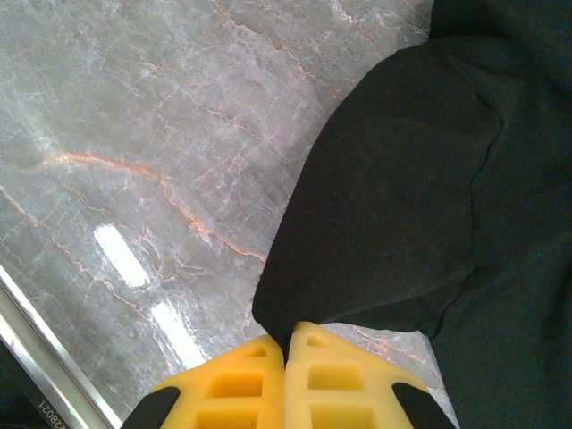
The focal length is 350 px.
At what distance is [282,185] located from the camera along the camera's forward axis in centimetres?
24.2

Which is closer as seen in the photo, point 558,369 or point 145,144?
point 145,144

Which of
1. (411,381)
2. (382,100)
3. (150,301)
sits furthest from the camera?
(150,301)

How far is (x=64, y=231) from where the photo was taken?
0.231 metres

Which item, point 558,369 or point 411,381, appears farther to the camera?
point 558,369

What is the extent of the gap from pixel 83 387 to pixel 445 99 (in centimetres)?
31.4

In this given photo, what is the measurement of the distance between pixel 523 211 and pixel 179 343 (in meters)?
0.259

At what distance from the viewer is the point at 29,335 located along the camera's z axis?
0.774 ft

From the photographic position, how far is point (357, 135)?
0.210m

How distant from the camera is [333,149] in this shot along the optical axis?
0.204m

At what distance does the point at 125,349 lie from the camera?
242mm

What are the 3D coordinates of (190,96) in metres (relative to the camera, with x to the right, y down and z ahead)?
(-0.060, -0.079, 0.231)

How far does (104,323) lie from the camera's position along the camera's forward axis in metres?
0.239

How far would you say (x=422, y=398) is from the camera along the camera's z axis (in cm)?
6.2

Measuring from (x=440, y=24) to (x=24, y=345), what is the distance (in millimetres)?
356

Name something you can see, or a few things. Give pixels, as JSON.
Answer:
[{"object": "t-shirt", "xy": [393, 214]}]

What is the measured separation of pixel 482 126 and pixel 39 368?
34.0cm

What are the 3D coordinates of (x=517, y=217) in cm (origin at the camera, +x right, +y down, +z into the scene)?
(16.7, 0.2, 24.6)
